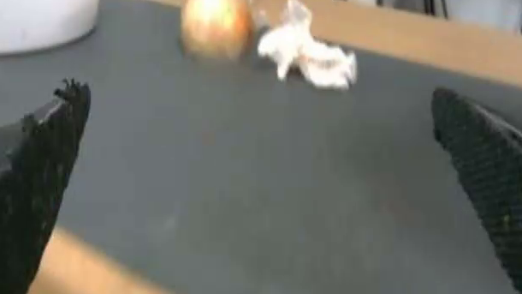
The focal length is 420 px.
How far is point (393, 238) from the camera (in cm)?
25.0
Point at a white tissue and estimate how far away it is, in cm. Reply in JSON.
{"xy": [330, 69], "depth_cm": 44.2}
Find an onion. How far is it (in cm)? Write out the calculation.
Location: (216, 15)
Edge pixels: (181, 17), (252, 17)
Size in pixels = 252 - 181 = 71 px
Real size ≈ 8.1 cm
Distance from the camera = focal length · real size / size in pixels = 420 · 8.1 / 71 = 47.9 cm
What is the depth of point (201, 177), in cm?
29.0
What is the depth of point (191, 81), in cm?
41.9
